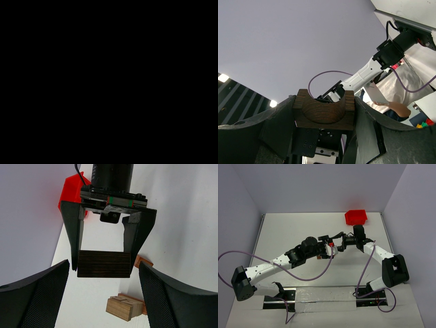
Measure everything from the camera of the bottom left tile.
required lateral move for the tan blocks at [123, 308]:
right
